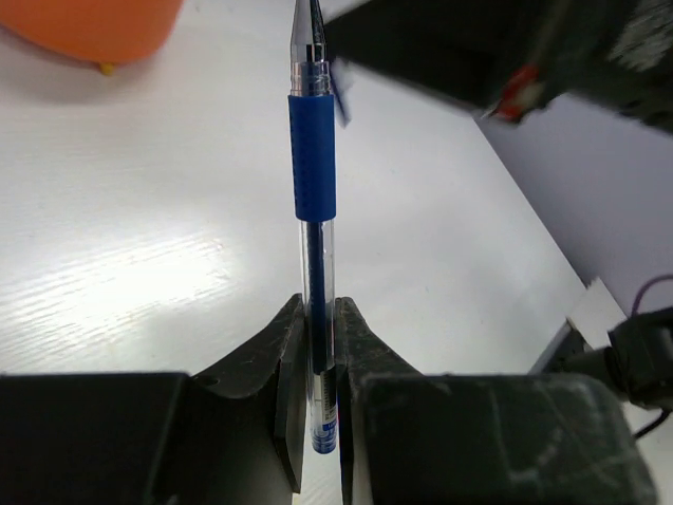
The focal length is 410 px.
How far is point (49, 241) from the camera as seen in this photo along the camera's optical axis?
0.796 ft

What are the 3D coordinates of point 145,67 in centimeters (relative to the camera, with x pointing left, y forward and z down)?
(15.9, 34.4, -15.4)

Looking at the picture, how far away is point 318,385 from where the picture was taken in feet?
0.408

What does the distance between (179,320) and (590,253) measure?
2.273 ft

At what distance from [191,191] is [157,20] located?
0.126 meters

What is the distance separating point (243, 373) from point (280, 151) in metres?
0.336

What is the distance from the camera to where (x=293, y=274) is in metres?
0.335

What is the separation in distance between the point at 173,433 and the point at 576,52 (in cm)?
17.4

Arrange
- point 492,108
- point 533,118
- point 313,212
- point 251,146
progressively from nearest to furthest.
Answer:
point 313,212 < point 492,108 < point 251,146 < point 533,118

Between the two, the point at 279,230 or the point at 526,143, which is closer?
the point at 279,230

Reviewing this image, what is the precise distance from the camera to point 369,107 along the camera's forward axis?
0.522 m

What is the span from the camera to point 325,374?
12.3cm

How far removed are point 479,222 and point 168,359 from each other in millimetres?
434

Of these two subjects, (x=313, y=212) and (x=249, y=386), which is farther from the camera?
(x=313, y=212)

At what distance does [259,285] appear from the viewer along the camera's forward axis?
0.312 metres

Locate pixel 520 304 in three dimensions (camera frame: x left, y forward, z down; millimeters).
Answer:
(-232, 518, 66)

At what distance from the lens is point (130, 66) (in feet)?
1.103

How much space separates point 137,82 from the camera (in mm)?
333

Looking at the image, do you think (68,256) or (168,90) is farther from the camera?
(168,90)

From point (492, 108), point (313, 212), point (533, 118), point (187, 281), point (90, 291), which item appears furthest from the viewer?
point (533, 118)

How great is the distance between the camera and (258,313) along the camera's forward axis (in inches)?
11.83

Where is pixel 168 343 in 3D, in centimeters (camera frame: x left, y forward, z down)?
(10.4, 25.5, 5.7)

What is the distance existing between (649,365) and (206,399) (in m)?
0.477
